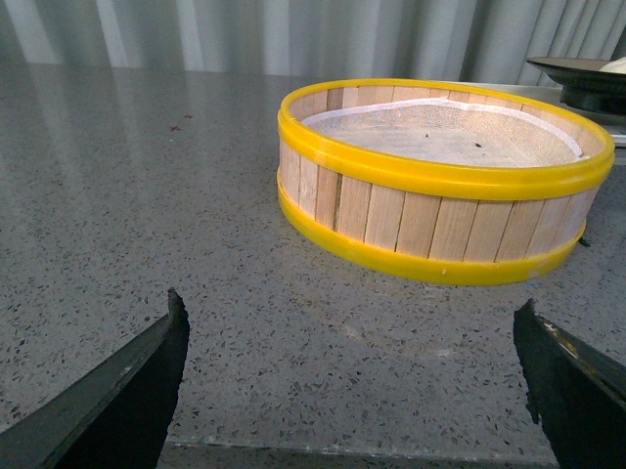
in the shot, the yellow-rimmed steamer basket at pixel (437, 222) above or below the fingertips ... above
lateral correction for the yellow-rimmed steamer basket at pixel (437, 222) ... right
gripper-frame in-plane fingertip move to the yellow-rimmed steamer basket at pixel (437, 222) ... right: 5 centimetres / down: 2 centimetres
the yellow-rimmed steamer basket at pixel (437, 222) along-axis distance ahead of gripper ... 10 centimetres
